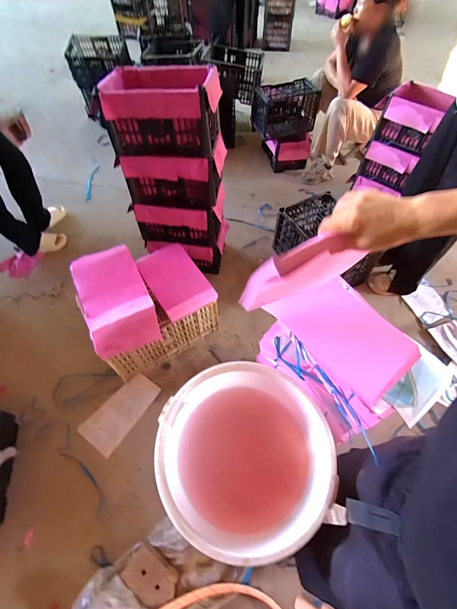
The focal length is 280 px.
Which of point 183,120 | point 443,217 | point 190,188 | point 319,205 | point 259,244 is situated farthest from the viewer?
point 259,244

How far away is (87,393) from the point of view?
127.6cm

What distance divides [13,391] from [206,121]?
1388mm

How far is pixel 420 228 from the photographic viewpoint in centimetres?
35.5

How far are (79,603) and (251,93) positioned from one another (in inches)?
105.42

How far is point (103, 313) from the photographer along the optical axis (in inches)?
40.85

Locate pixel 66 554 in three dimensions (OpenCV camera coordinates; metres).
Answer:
(-0.576, 0.890, 1.000)

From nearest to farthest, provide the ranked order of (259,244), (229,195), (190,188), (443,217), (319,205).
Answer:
(443,217), (190,188), (319,205), (259,244), (229,195)

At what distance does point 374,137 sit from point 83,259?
1.74 meters

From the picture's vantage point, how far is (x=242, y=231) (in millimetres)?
1863

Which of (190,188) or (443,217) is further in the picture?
(190,188)

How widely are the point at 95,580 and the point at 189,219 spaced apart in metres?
1.38

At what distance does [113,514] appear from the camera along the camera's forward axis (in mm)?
1081

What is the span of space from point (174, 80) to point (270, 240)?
3.250 ft

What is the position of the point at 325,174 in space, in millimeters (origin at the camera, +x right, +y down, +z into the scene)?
(717, -956, 2073)

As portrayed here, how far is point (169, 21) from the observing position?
206.4 centimetres

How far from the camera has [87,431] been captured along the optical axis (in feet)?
3.98

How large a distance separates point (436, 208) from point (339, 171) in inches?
87.28

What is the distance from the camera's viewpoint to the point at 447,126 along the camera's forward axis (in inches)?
41.47

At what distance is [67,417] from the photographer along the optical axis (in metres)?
1.23

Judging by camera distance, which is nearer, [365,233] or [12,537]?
[365,233]

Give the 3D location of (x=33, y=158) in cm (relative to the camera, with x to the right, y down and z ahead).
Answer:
(-138.4, -103.3, 199.4)

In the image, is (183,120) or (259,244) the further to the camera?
(259,244)
